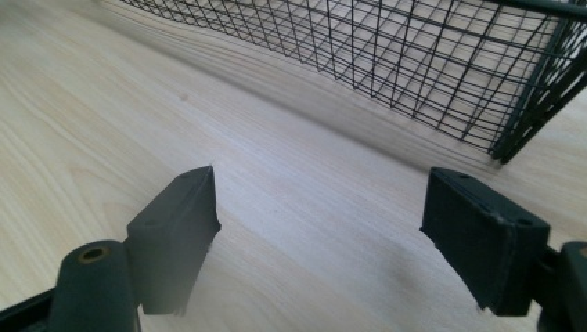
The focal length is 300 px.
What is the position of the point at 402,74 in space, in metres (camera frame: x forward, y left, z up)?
(0.181, -0.066, 0.055)

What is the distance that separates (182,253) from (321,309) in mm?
79

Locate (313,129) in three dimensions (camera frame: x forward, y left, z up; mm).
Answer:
(173, -12, 21)

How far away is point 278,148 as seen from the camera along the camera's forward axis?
0.170m

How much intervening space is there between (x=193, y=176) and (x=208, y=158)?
87 mm

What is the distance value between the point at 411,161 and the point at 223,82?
0.130 meters

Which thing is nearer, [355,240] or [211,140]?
[355,240]

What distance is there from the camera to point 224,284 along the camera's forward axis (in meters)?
0.140

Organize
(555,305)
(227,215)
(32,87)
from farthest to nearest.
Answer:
(32,87)
(227,215)
(555,305)

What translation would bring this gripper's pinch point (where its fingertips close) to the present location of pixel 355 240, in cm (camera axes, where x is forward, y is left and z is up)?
(2.7, -2.0, -2.8)

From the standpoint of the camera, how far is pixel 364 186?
15.1 centimetres

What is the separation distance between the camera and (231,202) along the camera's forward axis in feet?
0.521

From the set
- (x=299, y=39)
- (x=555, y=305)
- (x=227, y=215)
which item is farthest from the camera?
(x=299, y=39)

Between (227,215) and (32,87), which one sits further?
(32,87)

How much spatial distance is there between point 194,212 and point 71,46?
0.869 feet

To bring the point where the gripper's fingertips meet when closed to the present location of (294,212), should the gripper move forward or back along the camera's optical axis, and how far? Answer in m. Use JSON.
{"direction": "forward", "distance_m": 0.038}

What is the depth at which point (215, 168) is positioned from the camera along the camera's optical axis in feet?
0.561

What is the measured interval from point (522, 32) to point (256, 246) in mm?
202

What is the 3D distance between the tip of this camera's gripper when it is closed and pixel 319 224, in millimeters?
40

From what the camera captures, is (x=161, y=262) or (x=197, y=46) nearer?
(x=161, y=262)

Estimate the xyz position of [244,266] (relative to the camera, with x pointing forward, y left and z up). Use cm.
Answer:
(14.2, 2.3, -4.8)

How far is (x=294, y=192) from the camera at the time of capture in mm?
156

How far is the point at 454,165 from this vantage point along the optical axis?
149 millimetres

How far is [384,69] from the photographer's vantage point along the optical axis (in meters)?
0.185

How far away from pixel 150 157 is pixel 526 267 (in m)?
0.183

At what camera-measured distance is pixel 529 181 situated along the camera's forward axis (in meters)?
0.139

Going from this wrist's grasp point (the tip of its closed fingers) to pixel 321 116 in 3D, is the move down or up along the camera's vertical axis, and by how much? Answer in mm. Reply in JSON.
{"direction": "up", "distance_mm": 35}
